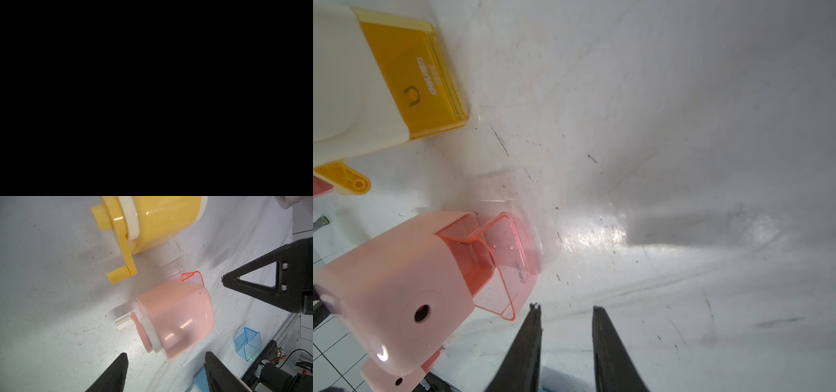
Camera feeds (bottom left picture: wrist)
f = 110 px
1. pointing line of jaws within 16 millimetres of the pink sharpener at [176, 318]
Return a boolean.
False
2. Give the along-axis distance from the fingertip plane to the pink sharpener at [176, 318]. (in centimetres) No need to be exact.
It's 1 centimetre.
